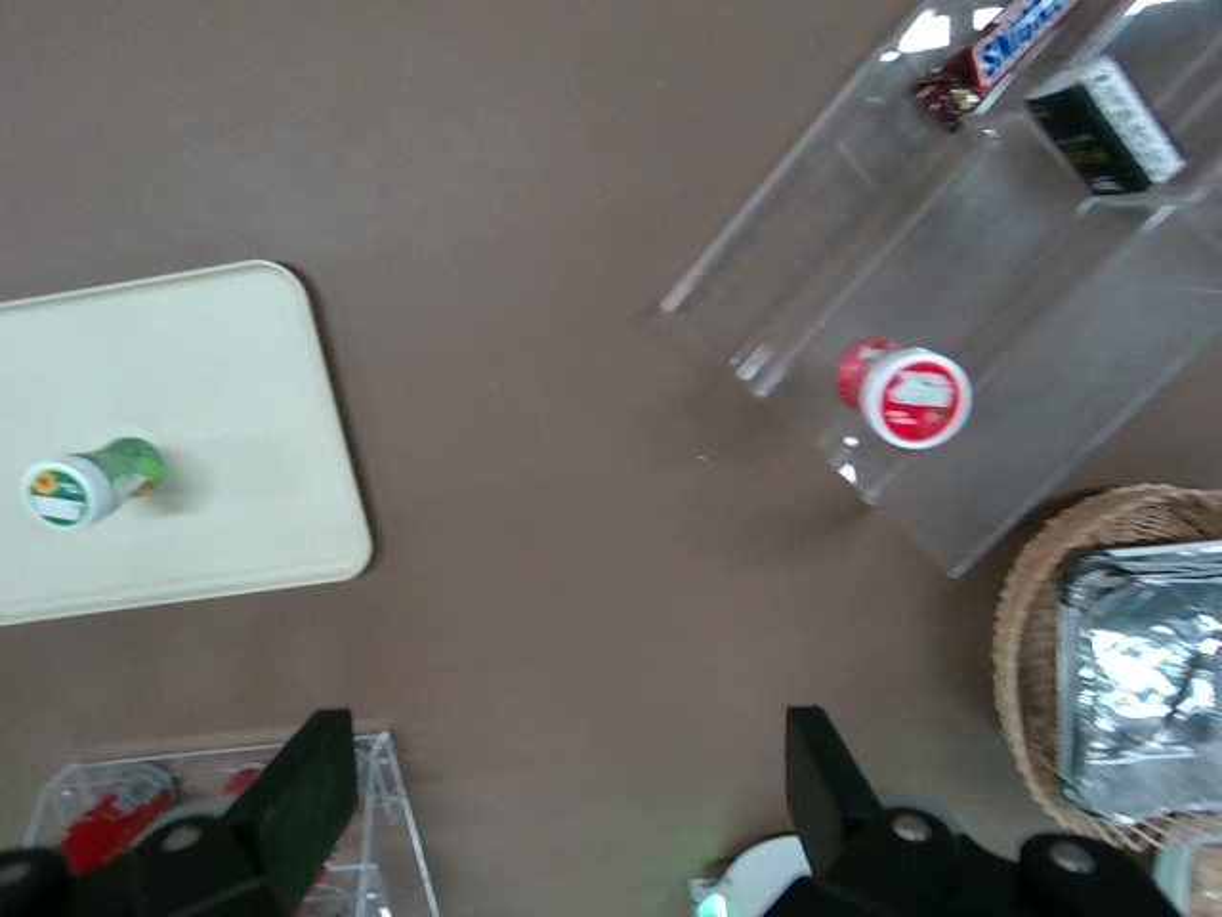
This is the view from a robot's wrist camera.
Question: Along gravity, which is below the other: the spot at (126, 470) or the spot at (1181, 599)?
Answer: spot at (126, 470)

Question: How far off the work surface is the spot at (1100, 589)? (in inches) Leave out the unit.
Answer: 3.1

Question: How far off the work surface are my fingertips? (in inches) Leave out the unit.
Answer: 17.3

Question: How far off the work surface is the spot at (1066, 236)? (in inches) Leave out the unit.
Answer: 3.2

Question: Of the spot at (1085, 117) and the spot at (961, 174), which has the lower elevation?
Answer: spot at (961, 174)

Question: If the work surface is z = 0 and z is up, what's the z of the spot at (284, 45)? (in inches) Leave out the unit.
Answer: 0.0

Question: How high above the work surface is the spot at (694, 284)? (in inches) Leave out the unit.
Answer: 0.0

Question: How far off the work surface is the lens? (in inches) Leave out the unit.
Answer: 22.6

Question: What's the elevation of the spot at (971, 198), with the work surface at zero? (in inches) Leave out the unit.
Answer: 2.2

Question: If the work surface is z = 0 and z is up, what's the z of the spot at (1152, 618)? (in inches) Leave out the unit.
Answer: 2.6

